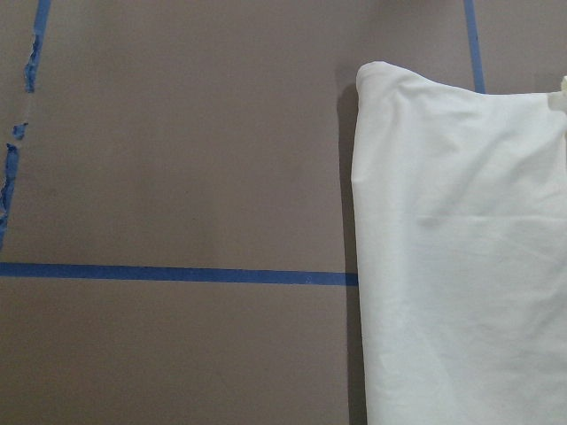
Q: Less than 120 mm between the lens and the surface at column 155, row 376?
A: No.
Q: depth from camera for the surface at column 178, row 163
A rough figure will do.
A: 331 mm.
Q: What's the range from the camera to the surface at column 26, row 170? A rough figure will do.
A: 315 mm.
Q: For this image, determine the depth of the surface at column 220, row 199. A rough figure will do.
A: 328 mm.
